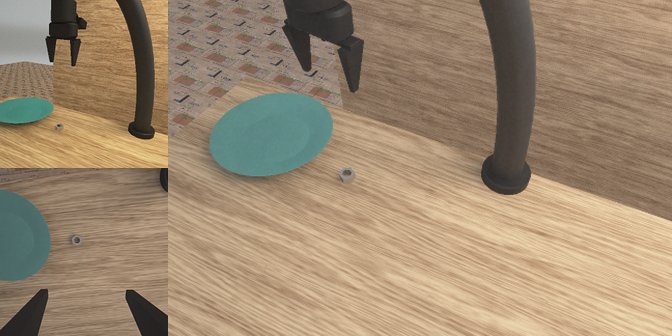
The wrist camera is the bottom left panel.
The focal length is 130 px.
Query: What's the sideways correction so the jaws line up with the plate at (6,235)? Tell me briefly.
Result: Roughly 7.9 inches to the left for the plate at (6,235).
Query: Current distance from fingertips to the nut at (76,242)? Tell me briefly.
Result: The gap is 8.7 inches.
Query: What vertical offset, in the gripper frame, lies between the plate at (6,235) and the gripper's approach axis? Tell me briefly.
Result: It's 0.9 inches up.
